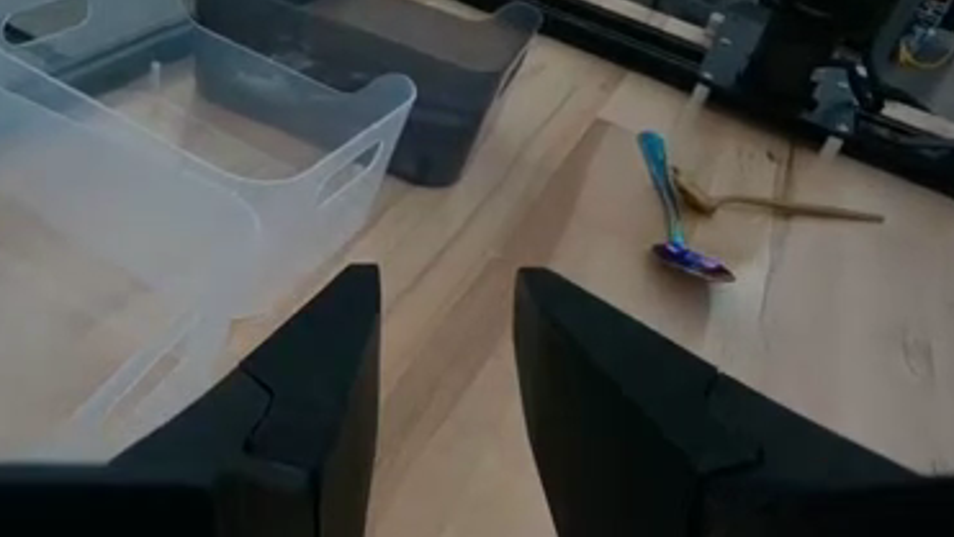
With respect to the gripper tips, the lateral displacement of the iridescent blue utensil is 15 centimeters right.
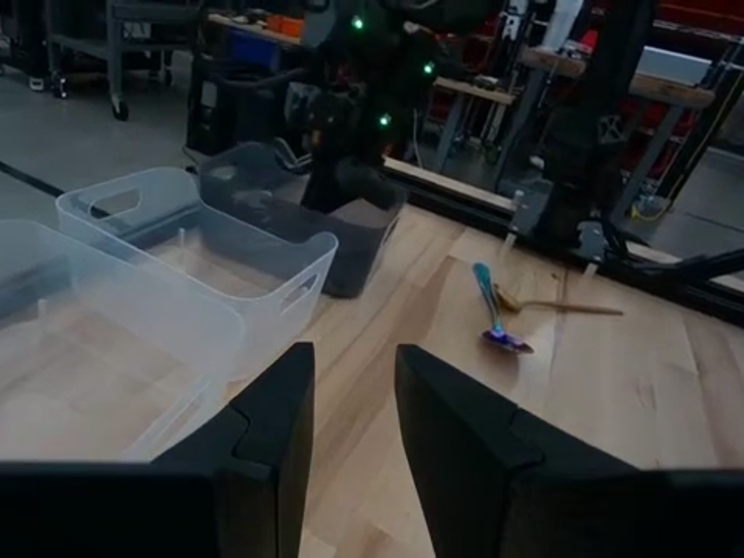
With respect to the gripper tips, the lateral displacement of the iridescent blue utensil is 15 centimeters right.
